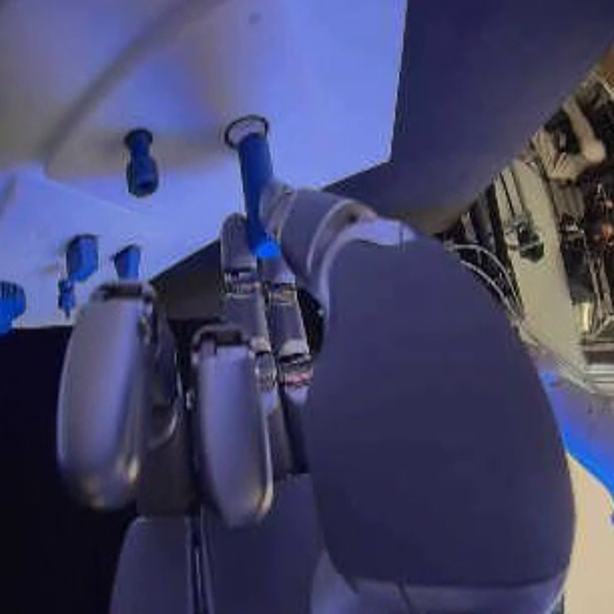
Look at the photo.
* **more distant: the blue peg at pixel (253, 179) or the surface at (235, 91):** the blue peg at pixel (253, 179)
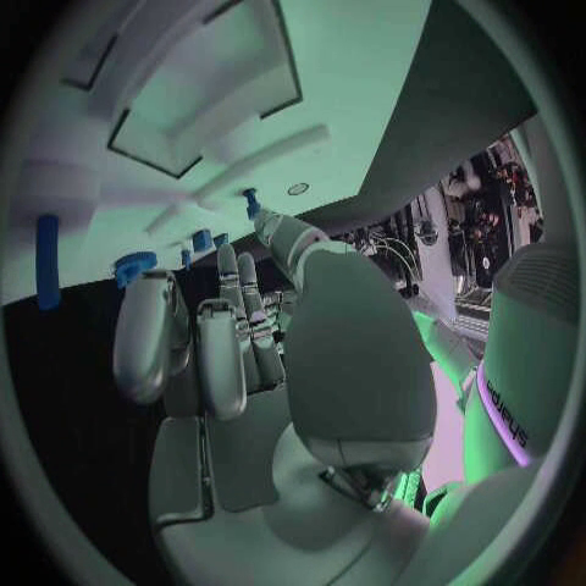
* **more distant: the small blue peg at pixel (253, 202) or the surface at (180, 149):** the small blue peg at pixel (253, 202)
